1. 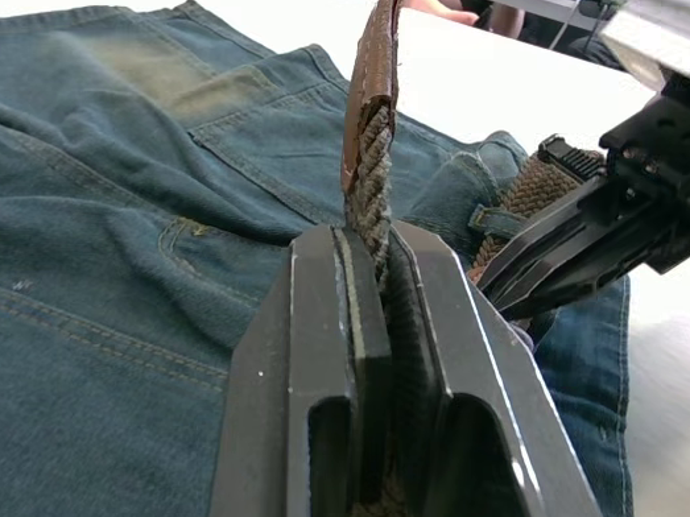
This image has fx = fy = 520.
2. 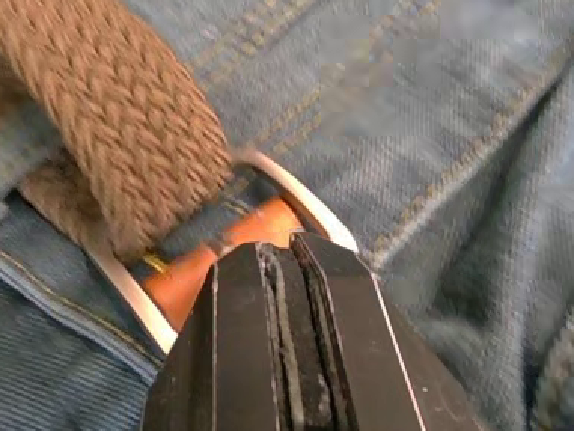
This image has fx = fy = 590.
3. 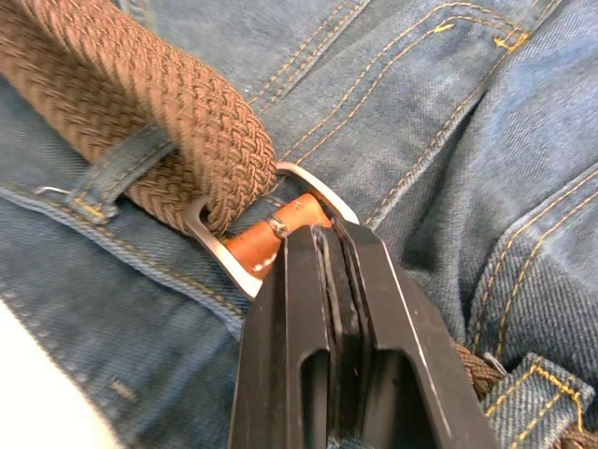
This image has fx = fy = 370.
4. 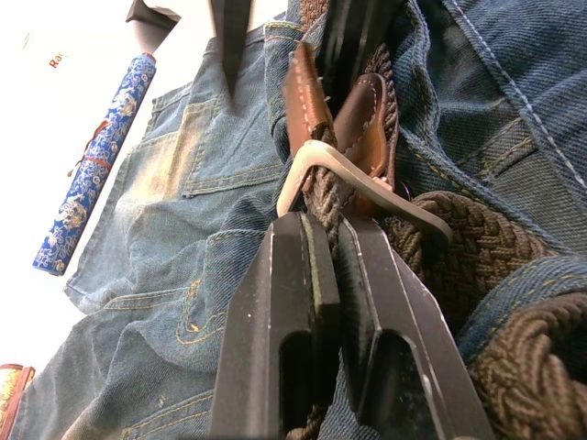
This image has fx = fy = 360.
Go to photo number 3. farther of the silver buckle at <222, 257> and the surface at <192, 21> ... The surface at <192, 21>
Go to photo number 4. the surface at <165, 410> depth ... 19.9 cm
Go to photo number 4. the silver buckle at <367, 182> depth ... 8.8 cm
